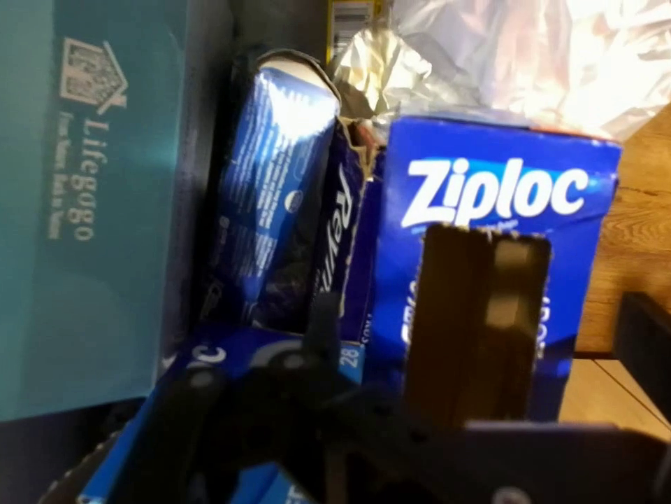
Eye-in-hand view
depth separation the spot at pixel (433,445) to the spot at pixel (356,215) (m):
0.150
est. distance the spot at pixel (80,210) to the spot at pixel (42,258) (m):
0.020
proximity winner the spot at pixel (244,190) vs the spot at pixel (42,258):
spot at pixel (42,258)
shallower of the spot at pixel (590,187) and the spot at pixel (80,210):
spot at pixel (590,187)
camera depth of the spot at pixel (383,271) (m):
0.140
